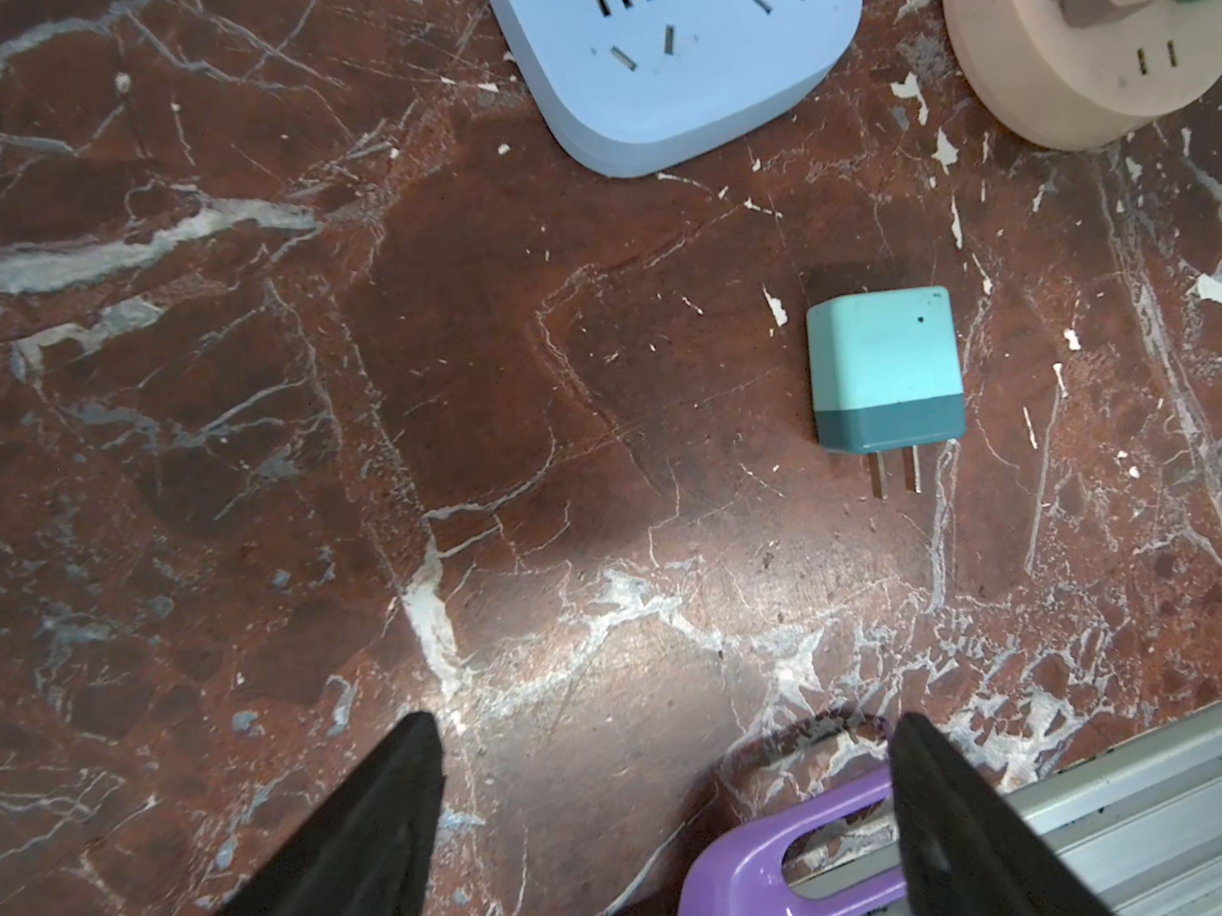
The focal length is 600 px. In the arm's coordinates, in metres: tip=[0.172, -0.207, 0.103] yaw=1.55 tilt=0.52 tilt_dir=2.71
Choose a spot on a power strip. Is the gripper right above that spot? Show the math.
Power strip: pixel (682, 26)
Where the gripper would land: (592, 585)
Error right in the picture ≈ 0.020 m
Error up in the picture ≈ 0.147 m
Picture right, in the arm's axes = (cos(yaw), sin(yaw)) = (cos(1.55), sin(1.55)) = (0.021, 1.000)
Picture up, in the arm's axes = (-sin(yaw), cos(yaw)) = (-1.000, 0.021)
Move = error right × picture right + error up × picture up = 0.020 × (0.021, 1.000) + 0.147 × (-1.000, 0.021) = (-0.147, 0.023) m
Goal = tip + move = (0.172, -0.207) + (-0.147, 0.023) = (0.025, -0.184) m
Length of the move = √((-0.147)² + 0.023²) = 0.149 m
Lined up (within 0.02 m)? 0.149 ≥ 0.02, so no
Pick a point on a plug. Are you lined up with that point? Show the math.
Plug: pixel (885, 351)
Where the gripper would land: (592, 585)
Error right in the picture ≈ 0.084 m
Error up in the picture ≈ 0.068 m
Picture right, in the arm's axes = (cos(yaw), sin(yaw)) = (cos(1.55), sin(1.55)) = (0.021, 1.000)
Picture up, in the arm's axes = (-sin(yaw), cos(yaw)) = (-1.000, 0.021)
Move = error right × picture right + error up × picture up = 0.084 × (0.021, 1.000) + 0.068 × (-1.000, 0.021) = (-0.066, 0.085) m
Goal = tip + move = (0.172, -0.207) + (-0.066, 0.085) = (0.106, -0.122) m
Length of the move = √((-0.066)² + 0.085²) = 0.108 m
Lined up (within 0.02 m)? 0.108 ≥ 0.02, so no
